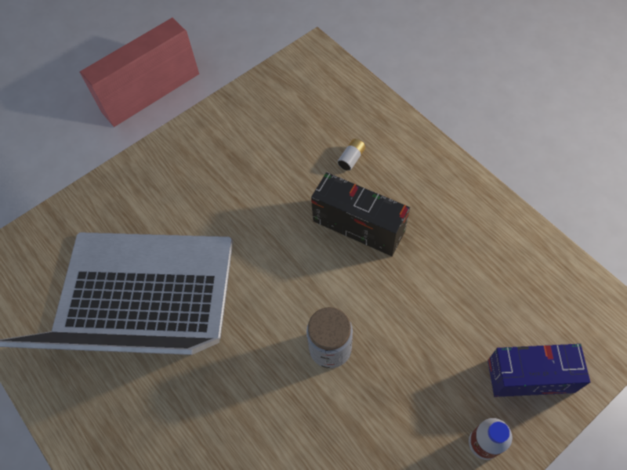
The battery at pixel (351, 154) to the jar at pixel (329, 337), how far? Give it in centimeters. Use a full sentence.
Answer:
The distance from the battery at pixel (351, 154) to the jar at pixel (329, 337) is 42.3cm.
Range to the box at pixel (359, 213)? Give it in centimeters. Use a full sentence.
Answer:
The z-distance from the camera to the box at pixel (359, 213) is 110.2cm.
Depth order question: does the bottle at pixel (490, 439) come after the battery at pixel (351, 154) going away from the camera? Reply YES or NO.
Answer:
NO.
How far is the jar at pixel (329, 337) from me, looking through this camera? Give it in centimeters. Use a full sentence.
Answer:
The z-distance from the camera to the jar at pixel (329, 337) is 97.7cm.
